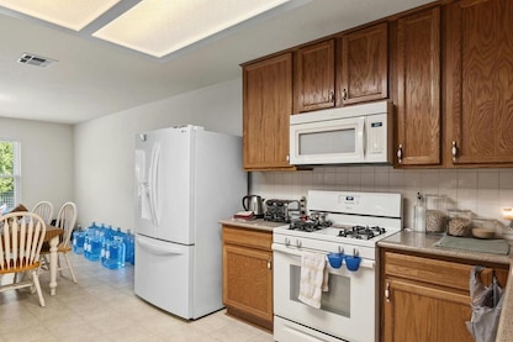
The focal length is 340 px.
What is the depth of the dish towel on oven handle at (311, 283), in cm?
226.4
